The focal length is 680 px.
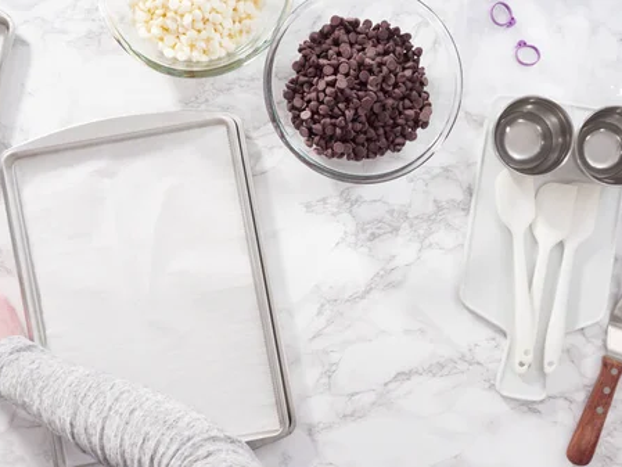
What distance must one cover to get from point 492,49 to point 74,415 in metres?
0.80

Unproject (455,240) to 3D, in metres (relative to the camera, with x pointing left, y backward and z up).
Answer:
(-0.22, -1.07, -0.01)

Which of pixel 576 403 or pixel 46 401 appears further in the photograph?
pixel 576 403

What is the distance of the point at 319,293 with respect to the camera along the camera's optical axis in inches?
41.7

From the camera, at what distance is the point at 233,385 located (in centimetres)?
101

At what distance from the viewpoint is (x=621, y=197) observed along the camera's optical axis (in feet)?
3.45

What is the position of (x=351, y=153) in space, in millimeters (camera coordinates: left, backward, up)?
(-55, -942, 112)

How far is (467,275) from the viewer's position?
1.06 meters

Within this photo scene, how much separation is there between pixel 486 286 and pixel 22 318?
2.40 feet

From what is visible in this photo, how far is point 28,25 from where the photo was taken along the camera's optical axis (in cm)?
103

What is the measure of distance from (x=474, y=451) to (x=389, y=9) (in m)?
0.69

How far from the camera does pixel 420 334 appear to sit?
3.51 feet

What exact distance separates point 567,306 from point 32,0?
95 centimetres

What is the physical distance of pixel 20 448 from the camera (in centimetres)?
105

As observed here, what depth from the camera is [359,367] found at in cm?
107

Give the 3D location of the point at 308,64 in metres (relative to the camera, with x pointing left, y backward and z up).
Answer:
(0.00, -0.95, 0.24)

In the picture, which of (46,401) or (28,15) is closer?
(46,401)

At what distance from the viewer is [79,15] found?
104 centimetres

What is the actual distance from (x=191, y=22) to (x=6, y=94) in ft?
1.19

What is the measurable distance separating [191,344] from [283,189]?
0.28 metres
